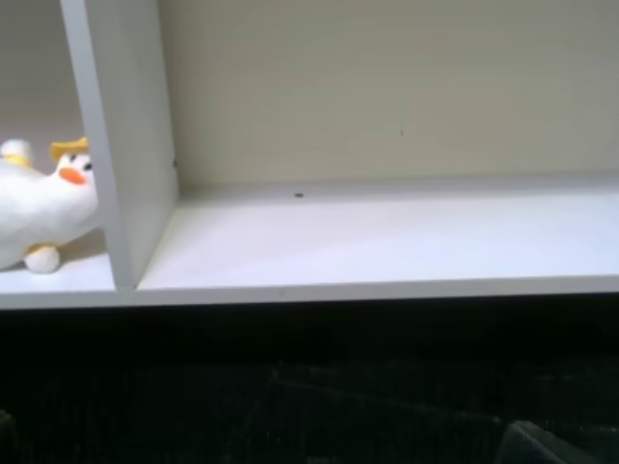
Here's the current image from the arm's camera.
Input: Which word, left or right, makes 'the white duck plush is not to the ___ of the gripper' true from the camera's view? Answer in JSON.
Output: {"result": "right"}
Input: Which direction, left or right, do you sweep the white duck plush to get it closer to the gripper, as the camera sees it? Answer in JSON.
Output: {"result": "right"}
